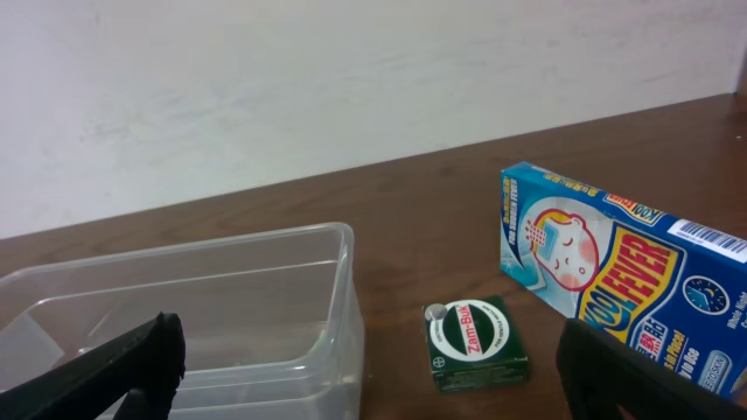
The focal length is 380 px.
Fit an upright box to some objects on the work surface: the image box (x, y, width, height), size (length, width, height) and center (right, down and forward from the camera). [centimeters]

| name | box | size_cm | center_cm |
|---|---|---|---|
| green box | [423, 296, 106, 96] | [6.1, 5.7, 2.8] | [7.1, 9.9, 27.6] |

